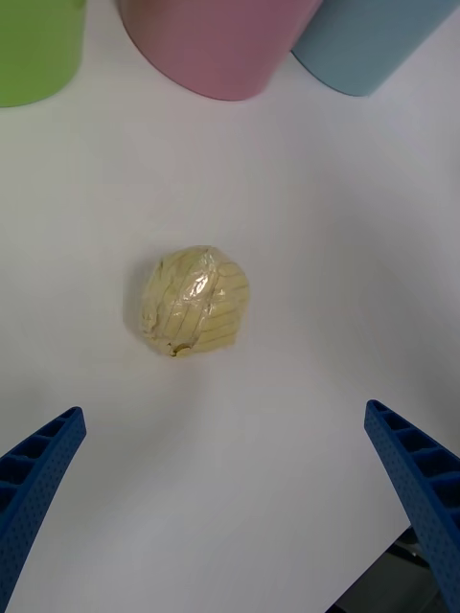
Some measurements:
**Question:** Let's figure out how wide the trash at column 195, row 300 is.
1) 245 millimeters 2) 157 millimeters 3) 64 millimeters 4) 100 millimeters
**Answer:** 3

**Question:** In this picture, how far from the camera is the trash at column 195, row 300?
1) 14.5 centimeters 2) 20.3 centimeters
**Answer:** 2

